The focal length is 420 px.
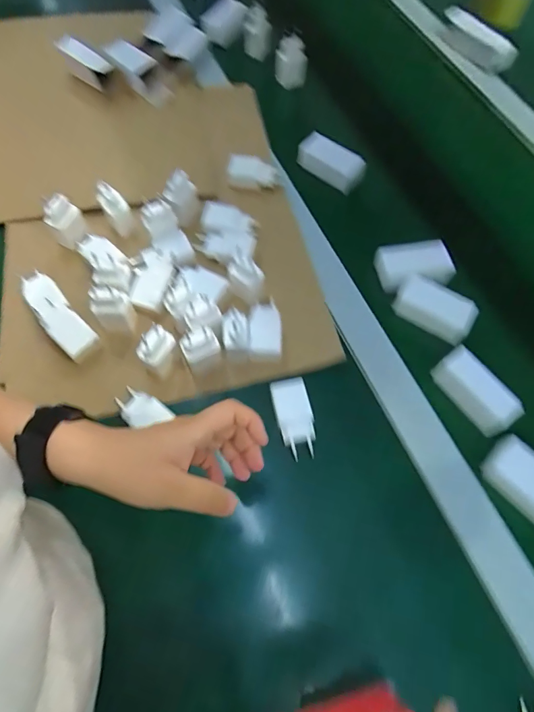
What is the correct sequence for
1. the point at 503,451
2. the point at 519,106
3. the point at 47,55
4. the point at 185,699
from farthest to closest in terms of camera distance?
the point at 519,106 > the point at 47,55 > the point at 503,451 > the point at 185,699

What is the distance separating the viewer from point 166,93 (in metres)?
0.689

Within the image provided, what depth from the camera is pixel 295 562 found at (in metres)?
0.431

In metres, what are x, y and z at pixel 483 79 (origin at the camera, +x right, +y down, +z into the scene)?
(0.389, -0.497, 0.752)

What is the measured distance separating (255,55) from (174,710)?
944mm

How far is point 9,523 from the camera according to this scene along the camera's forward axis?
0.259 metres

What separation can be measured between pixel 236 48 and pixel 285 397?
0.709 meters

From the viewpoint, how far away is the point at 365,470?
1.454 feet

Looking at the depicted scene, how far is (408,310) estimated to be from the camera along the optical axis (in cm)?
53.6

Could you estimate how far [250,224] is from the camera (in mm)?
567

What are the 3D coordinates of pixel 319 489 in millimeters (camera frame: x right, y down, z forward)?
(56, 141, 444)

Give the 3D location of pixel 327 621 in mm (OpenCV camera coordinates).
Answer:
(59, 261, 411)

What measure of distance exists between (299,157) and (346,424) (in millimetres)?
426

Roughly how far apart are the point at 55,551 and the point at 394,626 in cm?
31.6

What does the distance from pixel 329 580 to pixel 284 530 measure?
2.55 inches

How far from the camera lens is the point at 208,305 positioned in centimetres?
46.1

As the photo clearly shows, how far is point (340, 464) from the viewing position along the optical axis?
1.472ft

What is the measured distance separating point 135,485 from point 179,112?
0.667 meters

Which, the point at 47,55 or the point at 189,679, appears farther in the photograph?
the point at 47,55

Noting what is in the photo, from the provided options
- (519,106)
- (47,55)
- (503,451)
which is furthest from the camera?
(519,106)

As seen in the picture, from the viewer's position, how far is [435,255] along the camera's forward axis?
1.790ft

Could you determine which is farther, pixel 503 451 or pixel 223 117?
pixel 223 117

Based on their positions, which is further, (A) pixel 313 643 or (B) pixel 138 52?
(B) pixel 138 52
